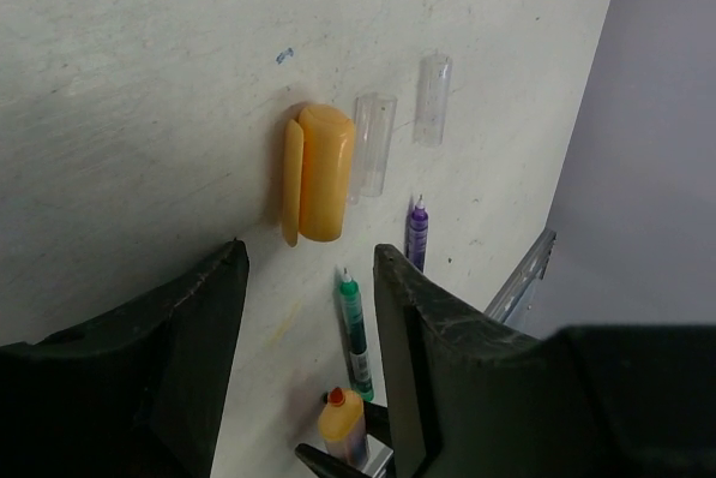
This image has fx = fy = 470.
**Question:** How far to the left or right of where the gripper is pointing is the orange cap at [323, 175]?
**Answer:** I'd say 0.005 m right.

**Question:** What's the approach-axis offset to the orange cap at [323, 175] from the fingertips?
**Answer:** About 0.015 m, forward only.

